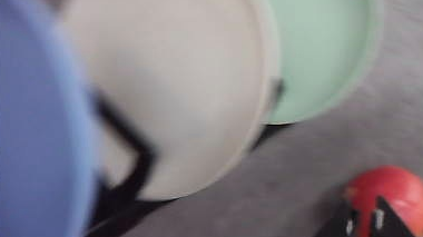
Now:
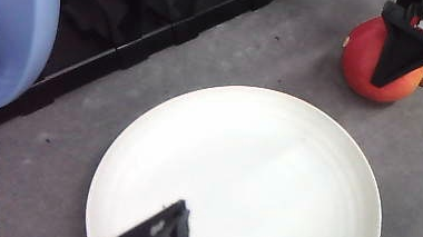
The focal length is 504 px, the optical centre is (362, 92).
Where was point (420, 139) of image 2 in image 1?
out of view
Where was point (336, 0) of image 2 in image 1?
[324, 137]
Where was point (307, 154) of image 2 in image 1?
out of view
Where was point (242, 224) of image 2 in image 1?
out of view
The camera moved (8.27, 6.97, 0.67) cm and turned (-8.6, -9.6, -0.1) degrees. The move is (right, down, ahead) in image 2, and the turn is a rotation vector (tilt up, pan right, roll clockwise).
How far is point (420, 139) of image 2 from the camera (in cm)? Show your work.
Match in image 1: out of view, so can't triangulate
Depth ≈ 48.0 cm
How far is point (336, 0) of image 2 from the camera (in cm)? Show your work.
Match in image 1: (324, 137)
Lens distortion: small
Corrected for the turn = (324, 137) rotated by (8.6, 9.6, 0.1) degrees = (409, 61)
Disparity in x = 409 − 336 = 73 px
Pixels from centre = 409 − 362 = 47 px
Depth = (focal length × move right − pixels from centre × move ahead) / disparity = (504 × 8.27 − 47 × 0.67) / 73 = (4168.08 − 31.49) / 73 = 4136.59 / 73 = 56.7 cm
